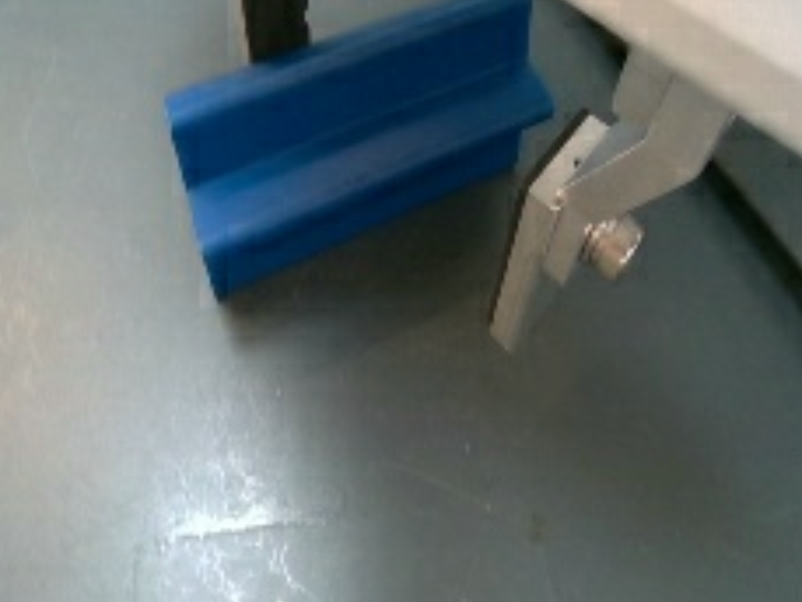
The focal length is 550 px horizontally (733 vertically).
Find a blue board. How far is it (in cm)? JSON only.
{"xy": [285, 159], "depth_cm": 14.5}
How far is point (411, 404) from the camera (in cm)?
14.4
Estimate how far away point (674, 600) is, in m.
0.126
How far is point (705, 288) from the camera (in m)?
0.160
